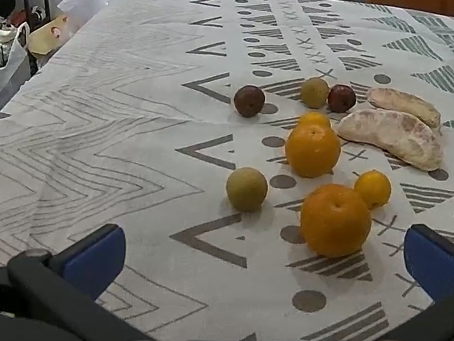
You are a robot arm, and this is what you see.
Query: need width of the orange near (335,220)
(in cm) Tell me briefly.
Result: 4.1 centimeters wide.
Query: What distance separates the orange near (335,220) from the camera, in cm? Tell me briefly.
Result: Maybe 22.7 centimeters.
